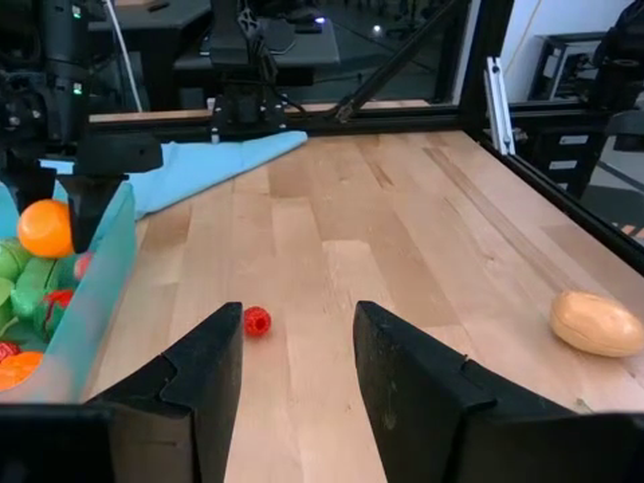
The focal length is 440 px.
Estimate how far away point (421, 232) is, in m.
0.46
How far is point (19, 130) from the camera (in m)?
0.32
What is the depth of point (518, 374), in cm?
30.3
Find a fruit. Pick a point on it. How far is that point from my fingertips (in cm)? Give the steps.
Where the fingertips would meet: pixel (302, 321), depth ≈ 11.0 cm
Fruit: pixel (47, 230), depth ≈ 35.2 cm
Ahead = object depth − fingertip depth = 35.2 − 11.0 = 24.2 cm
Right of the fingertips ≈ -18.5 cm
Down from the fingertips ≈ -3.2 cm
Total distance = √(ahead² + right² + down²) = √(24.2² + (-18.5)² + (-3.2)²) = 30.6 cm
